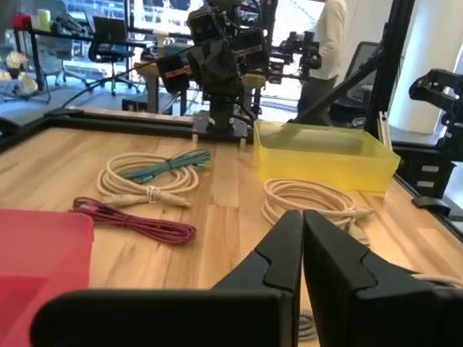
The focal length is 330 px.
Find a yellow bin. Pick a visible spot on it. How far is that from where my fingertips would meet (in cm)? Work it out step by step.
Where the fingertips would meet: at (303, 227), depth ≈ 11.0 cm
Yellow bin: at (334, 156), depth ≈ 55.0 cm
Forward = object depth - fingertip depth = 55.0 - 11.0 = 44.0 cm
Right of the fingertips ≈ 9.4 cm
Down from the fingertips ≈ -4.3 cm
Total distance = √(forward² + right² + down²) = √(44.0² + 9.4² + (-4.3)²) = 45.2 cm
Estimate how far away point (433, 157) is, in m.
0.82
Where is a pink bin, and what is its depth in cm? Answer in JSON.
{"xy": [21, 250], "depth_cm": 29.8}
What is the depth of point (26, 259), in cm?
30.1
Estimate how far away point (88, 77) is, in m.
4.26
